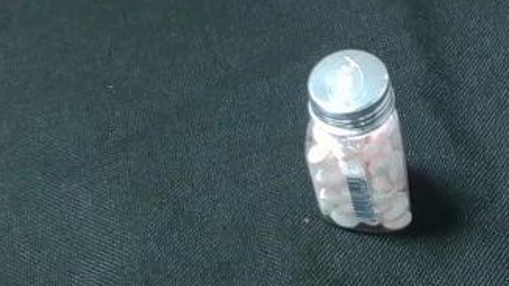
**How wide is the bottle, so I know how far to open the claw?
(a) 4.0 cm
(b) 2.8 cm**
a

